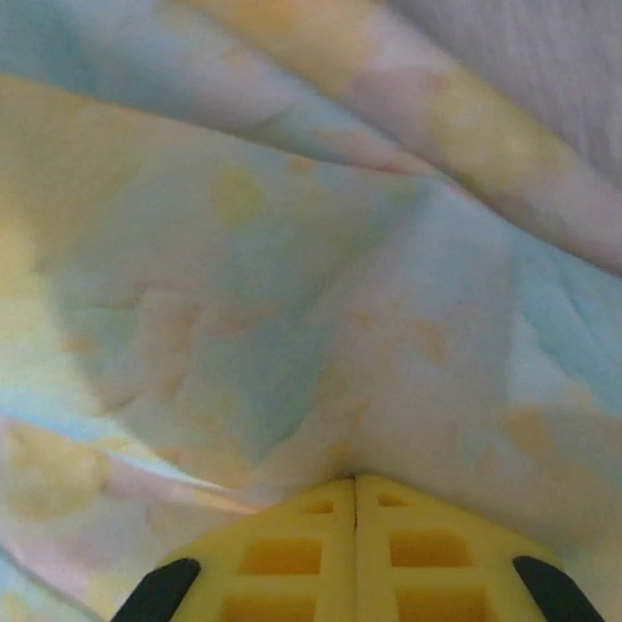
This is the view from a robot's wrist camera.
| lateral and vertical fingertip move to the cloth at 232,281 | 21 mm left; 40 mm up |
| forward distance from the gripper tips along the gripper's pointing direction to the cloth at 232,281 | 11 mm |
